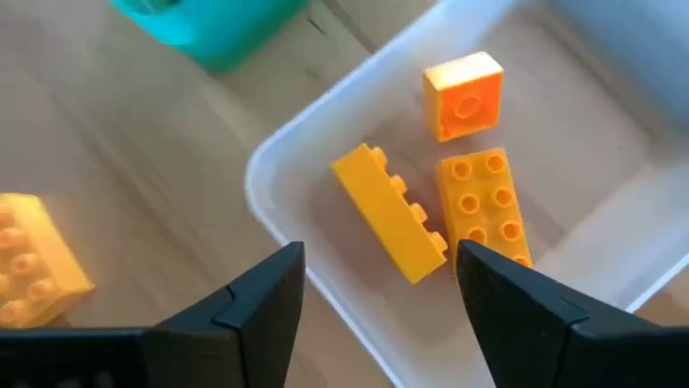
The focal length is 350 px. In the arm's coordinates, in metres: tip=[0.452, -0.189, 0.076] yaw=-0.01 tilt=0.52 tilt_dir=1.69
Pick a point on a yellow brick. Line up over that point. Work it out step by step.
Yellow brick: at (415, 247)
Where the gripper would land: (382, 253)
Error right in the picture ≈ 0.014 m
Error up in the picture ≈ 0.003 m
Picture right, in the arm's axes = (cos(yaw), sin(yaw)) = (cos(-0.01), sin(-0.01)) = (1.000, -0.010)
Picture up, in the arm's axes = (-sin(yaw), cos(yaw)) = (0.010, 1.000)
Move = error right · picture right + error up · picture up = 0.014 · (1.000, -0.010) + 0.003 · (0.010, 1.000) = (0.014, 0.003) m
Goal = tip + move = (0.452, -0.189) + (0.014, 0.003) = (0.466, -0.186) m
Distance to move = √(0.014² + 0.003²) = 0.014 m
Already lined up (within 0.02 m)? 0.014 < 0.02, so yes
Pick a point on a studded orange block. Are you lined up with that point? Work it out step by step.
Studded orange block: at (44, 280)
Where the gripper would land: (382, 253)
Error right in the picture ≈ -0.167 m
Error up in the picture ≈ -0.015 m
Picture right, in the arm's axes = (cos(yaw), sin(yaw)) = (cos(-0.01), sin(-0.01)) = (1.000, -0.010)
Picture up, in the arm's axes = (-sin(yaw), cos(yaw)) = (0.010, 1.000)
Move = error right · picture right + error up · picture up = -0.167 · (1.000, -0.010) + (-0.015) · (0.010, 1.000) = (-0.167, -0.013) m
Goal = tip + move = (0.452, -0.189) + (-0.167, -0.013) = (0.285, -0.202) m
Distance to move = √((-0.167)² + (-0.013)²) = 0.168 m
Lined up (within 0.02 m)? 0.168 ≥ 0.02, so no
